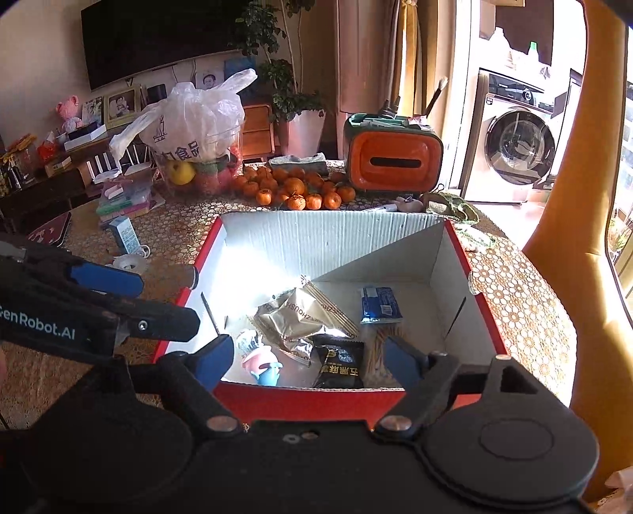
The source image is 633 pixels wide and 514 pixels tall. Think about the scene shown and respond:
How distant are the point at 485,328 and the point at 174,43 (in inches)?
81.53

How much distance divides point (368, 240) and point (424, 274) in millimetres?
98

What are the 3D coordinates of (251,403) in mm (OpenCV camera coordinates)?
(-44, 98, 199)

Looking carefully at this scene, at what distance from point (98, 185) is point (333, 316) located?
6.838 feet

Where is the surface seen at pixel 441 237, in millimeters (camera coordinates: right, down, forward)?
(160, -40, 334)

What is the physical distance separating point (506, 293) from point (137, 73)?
2196 millimetres

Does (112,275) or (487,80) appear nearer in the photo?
(112,275)

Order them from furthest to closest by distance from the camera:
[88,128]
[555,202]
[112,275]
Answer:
[88,128]
[555,202]
[112,275]

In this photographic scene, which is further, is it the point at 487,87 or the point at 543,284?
the point at 487,87

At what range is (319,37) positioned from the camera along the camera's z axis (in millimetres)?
1319

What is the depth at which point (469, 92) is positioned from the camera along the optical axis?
1153mm

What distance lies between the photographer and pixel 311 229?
346mm

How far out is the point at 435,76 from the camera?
1125mm

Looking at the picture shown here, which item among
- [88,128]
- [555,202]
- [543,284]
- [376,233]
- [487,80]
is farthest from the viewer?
[88,128]

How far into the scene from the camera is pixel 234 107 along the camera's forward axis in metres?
0.514

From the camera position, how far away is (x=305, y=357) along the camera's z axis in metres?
0.289

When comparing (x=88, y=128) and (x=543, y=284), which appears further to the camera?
(x=88, y=128)

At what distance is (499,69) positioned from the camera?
105.7cm

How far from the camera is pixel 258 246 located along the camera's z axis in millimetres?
365

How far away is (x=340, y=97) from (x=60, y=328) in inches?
68.79

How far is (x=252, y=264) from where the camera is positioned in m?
0.382

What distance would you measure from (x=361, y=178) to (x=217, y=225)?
32.2 cm

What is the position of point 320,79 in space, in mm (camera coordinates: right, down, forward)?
(58, -1140, 1503)
